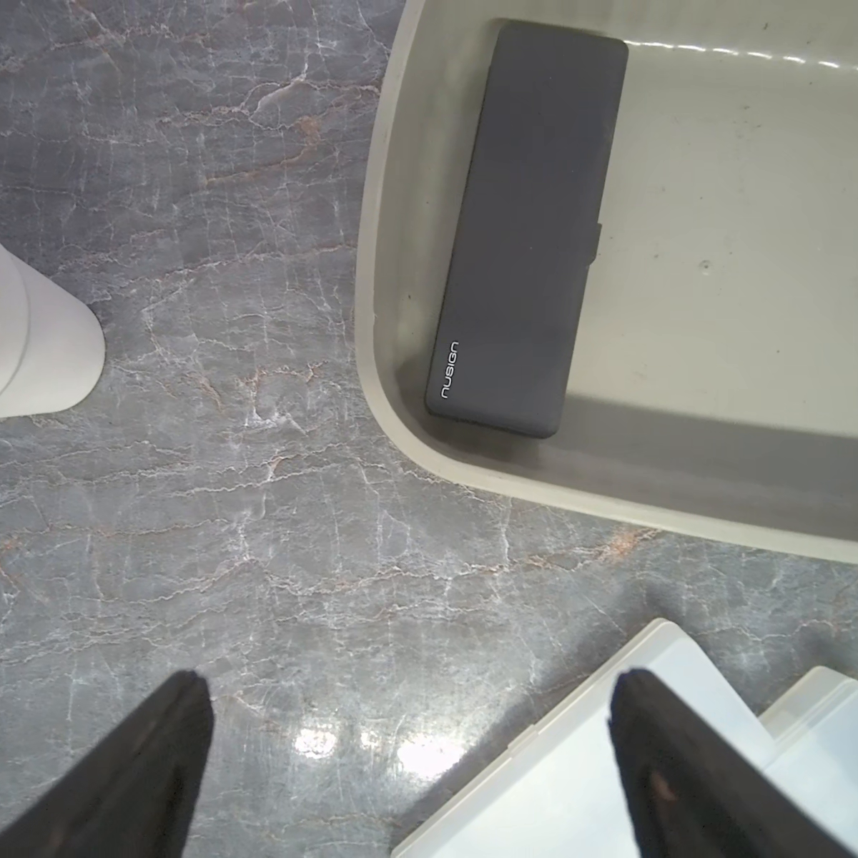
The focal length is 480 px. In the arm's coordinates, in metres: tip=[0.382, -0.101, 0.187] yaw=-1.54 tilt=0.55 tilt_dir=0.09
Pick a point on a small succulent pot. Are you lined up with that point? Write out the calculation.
Small succulent pot: pixel (35, 362)
Spot straight below the gripper: (413, 547)
Offset right in the image ≈ -0.178 m
Offset up in the image ≈ 0.091 m
Image right, in the arm's axes = (cos(yaw), sin(yaw)) = (cos(-1.54), sin(-1.54)) = (0.031, -1.000)
Image up, in the arm's axes = (-sin(yaw), cos(yaw)) = (1.000, 0.031)
Move = offset right · image right + offset up · image up = -0.178 · (0.031, -1.000) + 0.091 · (1.000, 0.031) = (0.085, 0.181) m
New position = tip + move = (0.382, -0.101) + (0.085, 0.181) = (0.467, 0.080) m
Length of the move = √(0.085² + 0.181²) = 0.200 m
Lined up (within 0.02 m)? 0.200 ≥ 0.02, so no
